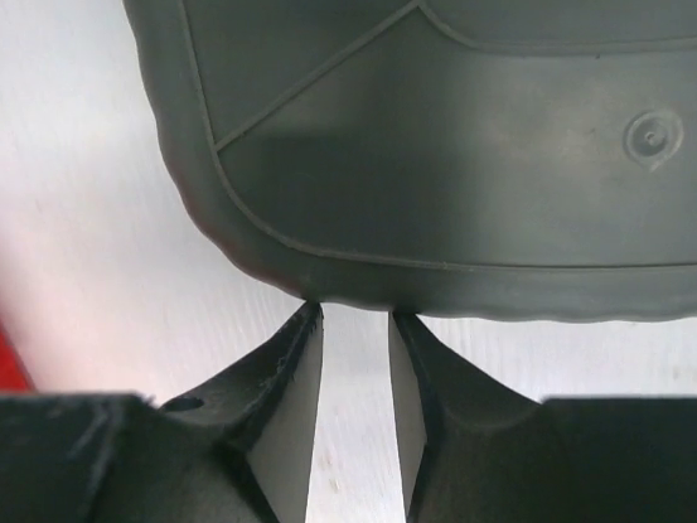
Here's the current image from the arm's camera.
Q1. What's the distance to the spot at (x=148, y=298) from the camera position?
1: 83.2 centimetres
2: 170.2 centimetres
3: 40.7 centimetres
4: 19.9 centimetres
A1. 4

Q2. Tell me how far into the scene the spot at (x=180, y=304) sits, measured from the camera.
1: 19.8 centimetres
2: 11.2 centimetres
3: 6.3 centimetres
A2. 1

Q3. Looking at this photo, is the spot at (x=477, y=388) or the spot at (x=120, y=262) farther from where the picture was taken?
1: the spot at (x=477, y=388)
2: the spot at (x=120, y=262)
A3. 2

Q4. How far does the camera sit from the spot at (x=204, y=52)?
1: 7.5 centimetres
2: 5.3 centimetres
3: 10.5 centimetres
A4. 3

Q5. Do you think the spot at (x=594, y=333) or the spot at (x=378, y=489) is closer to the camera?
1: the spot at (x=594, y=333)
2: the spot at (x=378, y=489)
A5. 1

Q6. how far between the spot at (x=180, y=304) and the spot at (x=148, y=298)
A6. 1.4 centimetres.

